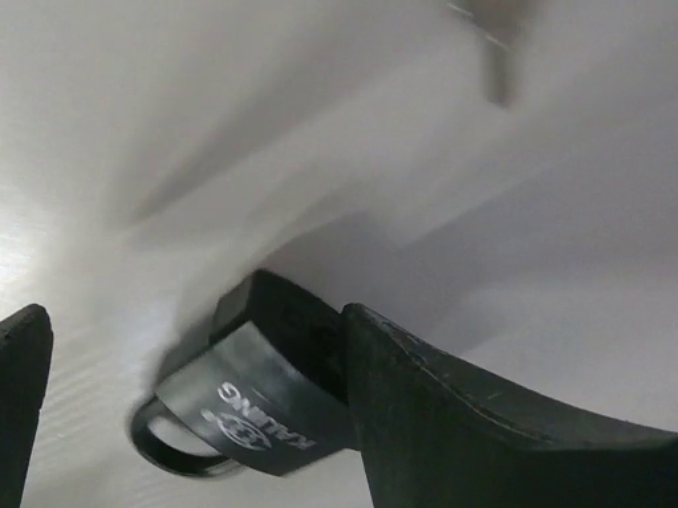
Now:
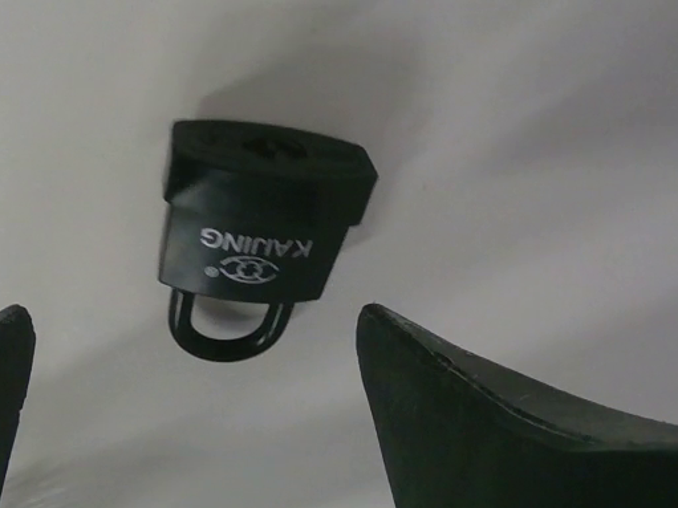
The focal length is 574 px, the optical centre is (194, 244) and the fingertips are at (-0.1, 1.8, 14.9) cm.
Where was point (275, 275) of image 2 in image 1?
[263, 448]
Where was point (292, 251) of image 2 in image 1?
[292, 440]
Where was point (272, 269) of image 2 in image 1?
[263, 443]
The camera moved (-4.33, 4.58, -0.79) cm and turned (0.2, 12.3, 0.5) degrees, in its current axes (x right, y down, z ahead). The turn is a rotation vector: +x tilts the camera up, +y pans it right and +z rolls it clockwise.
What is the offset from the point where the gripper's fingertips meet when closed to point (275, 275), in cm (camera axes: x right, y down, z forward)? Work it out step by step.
Same point in image 1: (263, 448)
Lens distortion: small
With the camera's turn undone = (263, 448) rotated by (-0.2, -12.3, -0.5) degrees = (141, 450)
Disparity in y = 450 - 275 = 175 px
Pixels from centre = 450 - 244 = 206 px
Depth = (focal length * move down - pixels from centre * move ahead) / disparity = (574 * 4.58 - 206 * (-0.79)) / 175 = (2628.92 - (-162.74)) / 175 = 2791.66 / 175 = 16.0 cm
Right of the camera = (x - centre x) * depth / focal length = (275 - 194) * 16.0 / 574 = 2.3 cm
Down from the camera = (y - centre y) * depth / focal length = (275 - 244) * 16.0 / 574 = 0.9 cm
Offset = (right, down, depth) - fingertips = (2.3, 0.9, 16.0) - (-0.1, 1.8, 14.9) = (2.4, -0.9, 1.1) cm
Between the fingers? maybe
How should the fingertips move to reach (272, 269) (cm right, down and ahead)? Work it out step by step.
Same point in image 1: (263, 443)
Lens distortion: small
With the camera's turn undone = (263, 443) rotated by (-0.2, -12.3, -0.5) degrees = (141, 445)
Disparity in y = 445 - 269 = 176 px
Pixels from centre = 445 - 244 = 201 px
Depth = (focal length * move down - pixels from centre * move ahead) / disparity = (574 * 4.58 - 201 * (-0.79)) / 176 = (2628.92 - (-158.79)) / 176 = 2787.71 / 176 = 15.8 cm
Right of the camera = (x - centre x) * depth / focal length = (272 - 194) * 15.8 / 574 = 2.1 cm
Down from the camera = (y - centre y) * depth / focal length = (269 - 244) * 15.8 / 574 = 0.7 cm
Offset = (right, down, depth) - fingertips = (2.1, 0.7, 15.8) - (-0.1, 1.8, 14.9) = (2.2, -1.1, 0.9) cm
Between the fingers? maybe
